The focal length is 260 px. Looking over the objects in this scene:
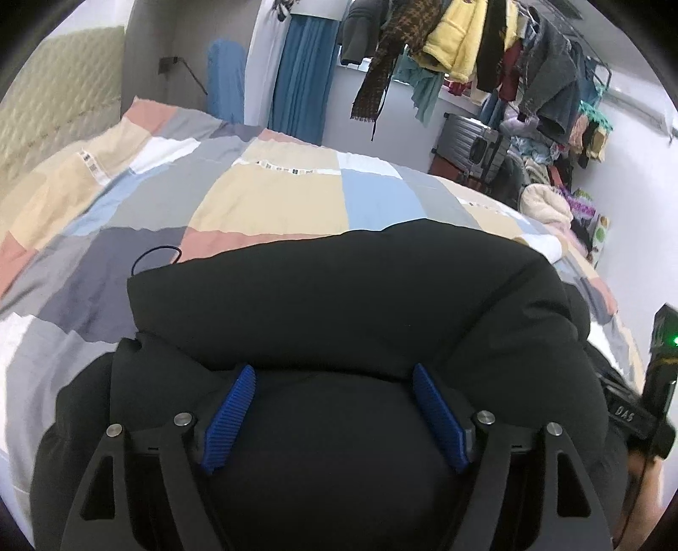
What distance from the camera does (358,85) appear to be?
4.889 feet

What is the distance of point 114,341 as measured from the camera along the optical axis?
0.177 metres

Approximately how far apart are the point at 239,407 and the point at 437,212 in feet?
1.816

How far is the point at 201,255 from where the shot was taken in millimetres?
281

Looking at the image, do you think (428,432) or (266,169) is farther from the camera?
(266,169)

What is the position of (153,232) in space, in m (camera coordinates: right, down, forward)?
(-0.248, -0.086, 0.284)

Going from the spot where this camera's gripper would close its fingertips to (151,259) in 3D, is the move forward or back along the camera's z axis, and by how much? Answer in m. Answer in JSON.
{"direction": "forward", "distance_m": 0.123}

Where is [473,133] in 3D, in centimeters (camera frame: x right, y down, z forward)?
(95.9, -112.0, 135.9)

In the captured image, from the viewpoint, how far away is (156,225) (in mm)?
294

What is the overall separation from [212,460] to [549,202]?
205.8 centimetres

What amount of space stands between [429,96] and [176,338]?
5.654 feet

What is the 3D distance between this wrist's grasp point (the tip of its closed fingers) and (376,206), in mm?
402

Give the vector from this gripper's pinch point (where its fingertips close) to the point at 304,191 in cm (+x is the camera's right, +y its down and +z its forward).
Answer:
(-5.6, -22.4, 31.6)

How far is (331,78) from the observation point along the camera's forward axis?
4.577 feet

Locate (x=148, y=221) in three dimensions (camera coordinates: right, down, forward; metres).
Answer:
(-0.271, -0.107, 0.296)

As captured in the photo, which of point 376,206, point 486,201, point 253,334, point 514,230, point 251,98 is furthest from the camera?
point 251,98

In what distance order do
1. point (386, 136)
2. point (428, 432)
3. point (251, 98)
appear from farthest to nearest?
1. point (386, 136)
2. point (251, 98)
3. point (428, 432)

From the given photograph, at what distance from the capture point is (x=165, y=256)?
26.3 centimetres

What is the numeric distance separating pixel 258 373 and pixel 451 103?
2.350m

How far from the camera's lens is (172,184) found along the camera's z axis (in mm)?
372

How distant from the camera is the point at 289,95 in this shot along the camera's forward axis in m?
1.439

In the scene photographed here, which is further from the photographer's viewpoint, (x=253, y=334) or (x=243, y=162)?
(x=243, y=162)

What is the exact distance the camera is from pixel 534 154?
1.297 m

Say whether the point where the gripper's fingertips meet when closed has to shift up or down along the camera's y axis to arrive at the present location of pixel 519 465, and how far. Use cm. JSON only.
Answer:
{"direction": "down", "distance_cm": 1.7}

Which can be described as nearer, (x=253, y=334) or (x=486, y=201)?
(x=253, y=334)

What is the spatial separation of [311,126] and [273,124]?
0.287 m

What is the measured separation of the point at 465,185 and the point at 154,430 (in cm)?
197.8
